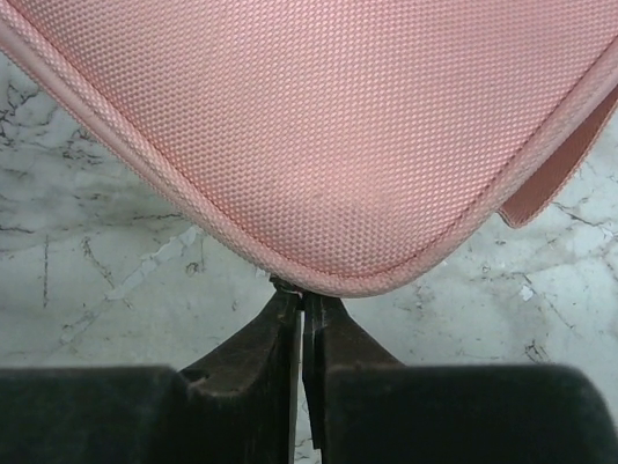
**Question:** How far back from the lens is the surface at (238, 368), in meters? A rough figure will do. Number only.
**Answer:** 0.08

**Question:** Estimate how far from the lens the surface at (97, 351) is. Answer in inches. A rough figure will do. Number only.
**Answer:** 8

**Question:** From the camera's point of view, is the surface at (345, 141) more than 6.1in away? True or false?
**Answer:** False.

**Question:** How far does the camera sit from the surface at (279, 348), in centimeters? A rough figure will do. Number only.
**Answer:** 9

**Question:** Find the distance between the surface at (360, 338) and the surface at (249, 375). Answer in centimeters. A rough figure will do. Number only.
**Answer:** 3

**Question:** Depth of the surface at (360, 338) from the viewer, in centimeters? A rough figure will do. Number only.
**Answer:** 9

